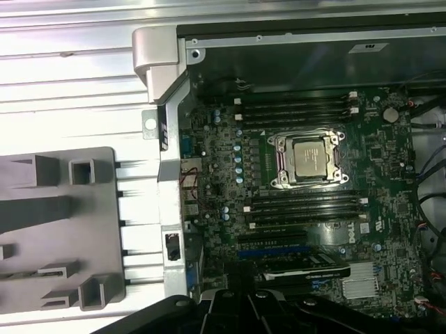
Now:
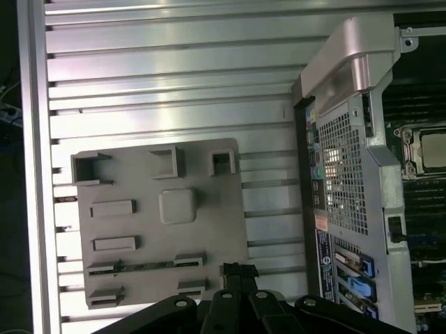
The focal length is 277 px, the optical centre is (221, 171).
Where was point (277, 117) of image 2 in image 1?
hidden
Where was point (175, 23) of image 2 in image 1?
[53, 30]
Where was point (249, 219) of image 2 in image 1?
[126, 228]
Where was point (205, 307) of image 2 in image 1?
on the gripper
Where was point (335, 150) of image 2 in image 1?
hidden
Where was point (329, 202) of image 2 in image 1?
hidden
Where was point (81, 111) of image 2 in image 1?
out of view
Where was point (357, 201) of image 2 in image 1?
hidden
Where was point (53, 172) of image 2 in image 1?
out of view
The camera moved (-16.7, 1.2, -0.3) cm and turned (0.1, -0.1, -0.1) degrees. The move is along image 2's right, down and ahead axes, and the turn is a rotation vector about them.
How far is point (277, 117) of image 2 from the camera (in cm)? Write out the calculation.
In image 1: hidden, so can't triangulate
Estimated depth ≈ 37.9 cm
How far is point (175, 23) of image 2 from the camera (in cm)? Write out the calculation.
In image 1: (53, 30)
Lens distortion: small
Corrected for the turn = (53, 30) rotated by (-0.1, 0.1, 0.1) degrees = (54, 30)
Shift in x = 54 − 175 = -121 px
Pixels from centre = 54 − 221 = -167 px
Depth = (focal length × move right − pixels from centre × move ahead) ÷ shift = (277 × (-16.7) − (-167) × (-0.3)) ÷ (-121) = (-4625.9 − 50.1) ÷ (-121) = -4676 ÷ (-121) = 38.6 cm
